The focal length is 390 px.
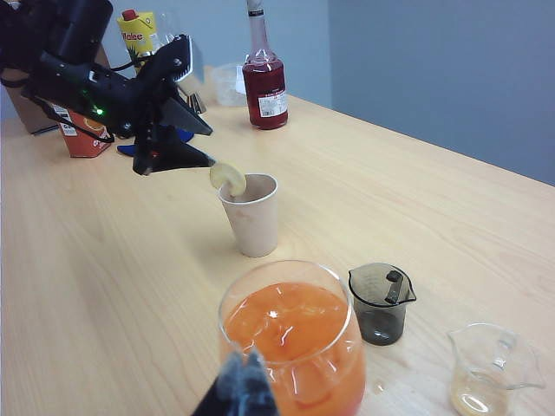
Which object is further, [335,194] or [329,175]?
[329,175]

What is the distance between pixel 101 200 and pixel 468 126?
156.6cm

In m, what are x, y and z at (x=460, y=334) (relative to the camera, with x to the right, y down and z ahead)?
(0.178, 0.128, 0.395)

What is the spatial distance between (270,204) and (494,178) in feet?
1.24

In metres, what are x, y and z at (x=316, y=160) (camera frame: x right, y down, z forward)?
(0.063, -0.086, 0.734)

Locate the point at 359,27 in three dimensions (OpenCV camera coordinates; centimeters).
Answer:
(40.3, -93.9, 207.3)

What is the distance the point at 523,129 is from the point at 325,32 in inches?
48.55

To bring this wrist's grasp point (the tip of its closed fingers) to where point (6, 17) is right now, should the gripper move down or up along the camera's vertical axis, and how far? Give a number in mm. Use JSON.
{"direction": "up", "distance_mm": 196}

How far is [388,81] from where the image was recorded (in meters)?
2.03

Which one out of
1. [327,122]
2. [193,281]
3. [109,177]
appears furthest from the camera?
[327,122]

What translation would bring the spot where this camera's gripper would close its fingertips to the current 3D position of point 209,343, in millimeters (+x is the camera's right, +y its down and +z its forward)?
(-68, 108, 323)

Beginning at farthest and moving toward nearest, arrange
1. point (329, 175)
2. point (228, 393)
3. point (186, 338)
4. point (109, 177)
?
1. point (109, 177)
2. point (329, 175)
3. point (186, 338)
4. point (228, 393)

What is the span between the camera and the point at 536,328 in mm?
392

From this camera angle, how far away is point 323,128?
0.85 m

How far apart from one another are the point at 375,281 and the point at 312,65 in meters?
2.11

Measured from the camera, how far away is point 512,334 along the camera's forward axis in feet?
1.27

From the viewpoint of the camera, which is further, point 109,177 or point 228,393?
point 109,177

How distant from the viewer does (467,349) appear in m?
0.38

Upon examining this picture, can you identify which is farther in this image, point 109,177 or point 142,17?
point 142,17

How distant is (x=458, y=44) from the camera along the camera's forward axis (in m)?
1.61

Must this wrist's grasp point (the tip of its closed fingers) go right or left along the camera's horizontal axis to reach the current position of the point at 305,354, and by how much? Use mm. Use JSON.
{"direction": "right", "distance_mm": 20}

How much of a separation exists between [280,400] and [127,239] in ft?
1.57

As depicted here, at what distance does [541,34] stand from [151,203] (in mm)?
1408

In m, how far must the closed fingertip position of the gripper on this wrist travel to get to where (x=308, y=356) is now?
0.09

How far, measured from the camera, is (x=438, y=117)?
184.9 cm

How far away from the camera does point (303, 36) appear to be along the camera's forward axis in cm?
220.5

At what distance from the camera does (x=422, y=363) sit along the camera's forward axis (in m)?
0.38
